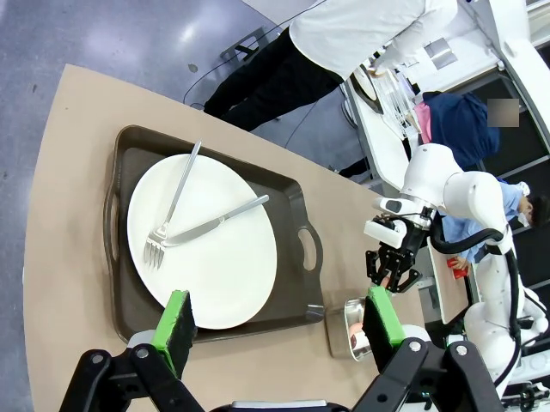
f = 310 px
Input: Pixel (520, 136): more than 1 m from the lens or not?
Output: Yes
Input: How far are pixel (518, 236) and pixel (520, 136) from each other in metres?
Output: About 1.35 m
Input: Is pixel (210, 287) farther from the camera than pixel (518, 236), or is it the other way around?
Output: Pixel (518, 236)
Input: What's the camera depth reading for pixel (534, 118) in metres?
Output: About 2.93 m
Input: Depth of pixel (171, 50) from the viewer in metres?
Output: About 1.76 m
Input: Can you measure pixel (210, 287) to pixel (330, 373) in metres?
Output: About 0.32 m
